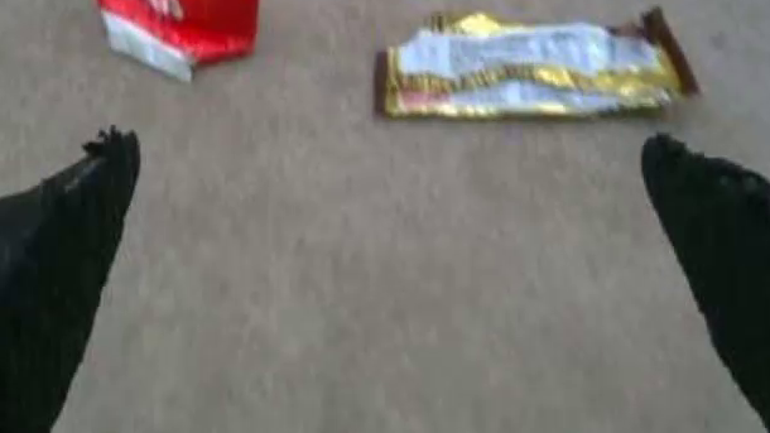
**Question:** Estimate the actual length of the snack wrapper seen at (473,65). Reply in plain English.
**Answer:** The span of the snack wrapper seen at (473,65) along its longest direction is 20.4 cm.

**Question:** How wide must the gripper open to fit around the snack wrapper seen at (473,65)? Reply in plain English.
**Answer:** The width across the snack wrapper seen at (473,65) works out to 5.7 cm.

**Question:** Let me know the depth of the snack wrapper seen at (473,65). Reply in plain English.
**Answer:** The snack wrapper seen at (473,65) appears at a camera distance of 41.3 cm.

